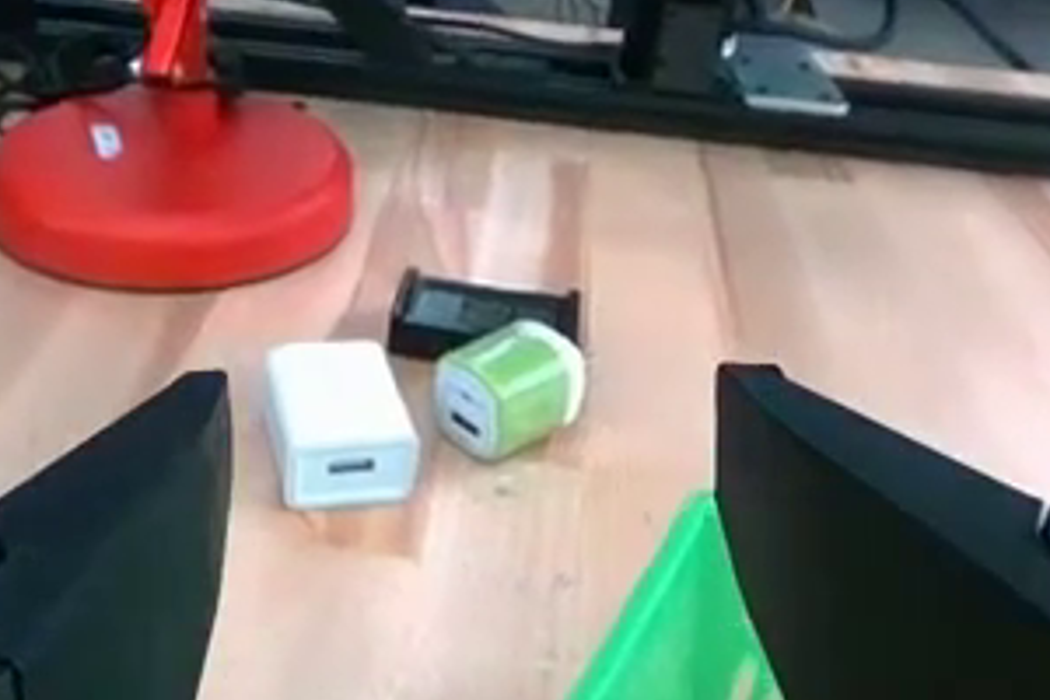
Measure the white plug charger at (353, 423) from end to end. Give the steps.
Actual span ≈ 3.8 cm
Opposite edges: (271, 429), (411, 419)
Span in pixels = √((411 - 271)² + (429 - 419)²) = 140 px
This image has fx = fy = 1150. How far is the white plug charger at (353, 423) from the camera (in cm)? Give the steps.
Distance = focal length · actual span / span in pixels = 1150 · 3.8 / 140 = 31.2 cm
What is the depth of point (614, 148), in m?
0.56
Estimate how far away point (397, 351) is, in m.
0.38
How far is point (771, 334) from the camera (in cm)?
40.9
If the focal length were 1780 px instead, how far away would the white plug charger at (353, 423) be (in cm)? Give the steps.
Distance = focal length · actual span / span in pixels = 1780 · 3.8 / 140 = 48.3 cm
